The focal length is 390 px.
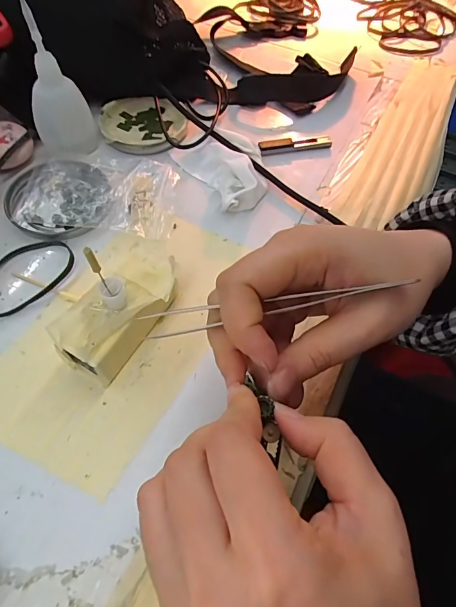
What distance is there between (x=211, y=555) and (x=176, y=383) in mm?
133

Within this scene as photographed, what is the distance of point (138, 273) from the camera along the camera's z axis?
0.244 meters

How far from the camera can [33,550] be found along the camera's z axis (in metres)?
0.197

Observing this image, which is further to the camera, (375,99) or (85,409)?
(375,99)

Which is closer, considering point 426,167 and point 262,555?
point 262,555

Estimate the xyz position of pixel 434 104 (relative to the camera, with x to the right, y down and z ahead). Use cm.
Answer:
(21.5, -20.7, 40.8)

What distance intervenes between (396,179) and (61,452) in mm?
329

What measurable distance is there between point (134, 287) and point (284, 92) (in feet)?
0.883

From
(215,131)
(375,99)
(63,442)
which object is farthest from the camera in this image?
(375,99)

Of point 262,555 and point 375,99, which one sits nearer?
point 262,555

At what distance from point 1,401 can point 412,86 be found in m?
0.466

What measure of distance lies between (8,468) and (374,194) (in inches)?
12.68

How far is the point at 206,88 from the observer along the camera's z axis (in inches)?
15.26

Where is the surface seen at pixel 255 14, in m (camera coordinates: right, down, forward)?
(0.035, -0.364, 0.492)

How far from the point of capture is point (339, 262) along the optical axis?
17.5cm

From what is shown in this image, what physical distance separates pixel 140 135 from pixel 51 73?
0.088 metres

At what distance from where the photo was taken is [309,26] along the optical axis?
1.536ft

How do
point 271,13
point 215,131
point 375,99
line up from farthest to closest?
point 271,13, point 375,99, point 215,131

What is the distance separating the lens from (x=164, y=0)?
375mm

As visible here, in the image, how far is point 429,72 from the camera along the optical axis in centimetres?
43.6

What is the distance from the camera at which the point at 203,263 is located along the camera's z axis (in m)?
0.294

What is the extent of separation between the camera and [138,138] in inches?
14.12

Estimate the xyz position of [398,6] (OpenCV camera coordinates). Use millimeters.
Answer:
(219, -382, 503)
